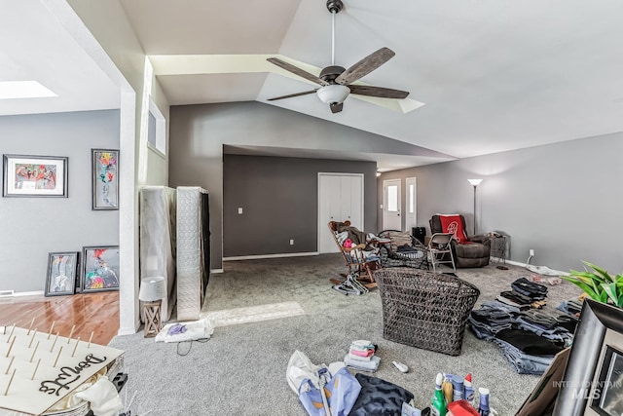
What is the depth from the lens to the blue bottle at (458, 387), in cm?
150.2
